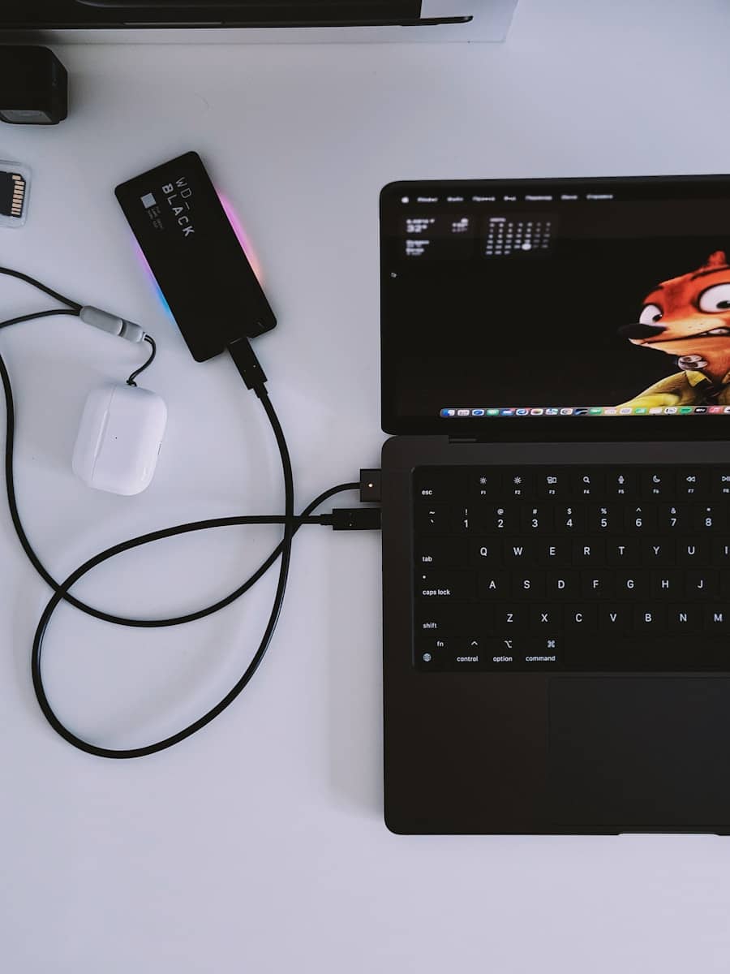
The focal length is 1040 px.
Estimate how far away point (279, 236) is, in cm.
58.8
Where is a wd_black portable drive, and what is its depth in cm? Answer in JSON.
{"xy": [195, 255], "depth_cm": 58.2}
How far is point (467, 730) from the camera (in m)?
0.552
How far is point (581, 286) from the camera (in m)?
0.525
